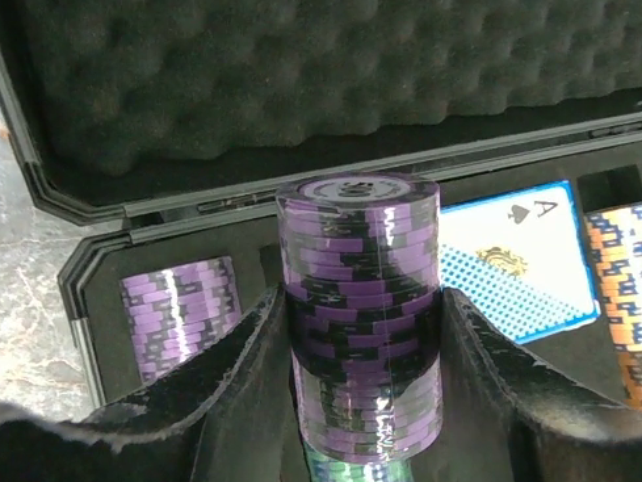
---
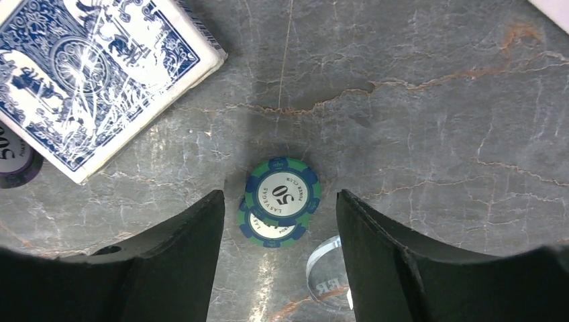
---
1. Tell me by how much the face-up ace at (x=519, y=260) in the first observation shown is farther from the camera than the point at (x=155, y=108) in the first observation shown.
Seen from the camera, the face-up ace at (x=519, y=260) in the first observation shown lies further off than the point at (x=155, y=108) in the first observation shown by about 3 centimeters.
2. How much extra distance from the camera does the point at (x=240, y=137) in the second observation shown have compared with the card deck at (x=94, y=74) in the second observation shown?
The front-to-back separation from the card deck at (x=94, y=74) in the second observation shown back to the point at (x=240, y=137) in the second observation shown is 3 centimeters.
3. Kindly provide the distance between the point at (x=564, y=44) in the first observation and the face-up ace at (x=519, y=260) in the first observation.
The Euclidean distance from the point at (x=564, y=44) in the first observation to the face-up ace at (x=519, y=260) in the first observation measures 10 centimeters.
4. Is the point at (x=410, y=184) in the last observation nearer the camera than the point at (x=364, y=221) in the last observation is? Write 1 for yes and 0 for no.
0
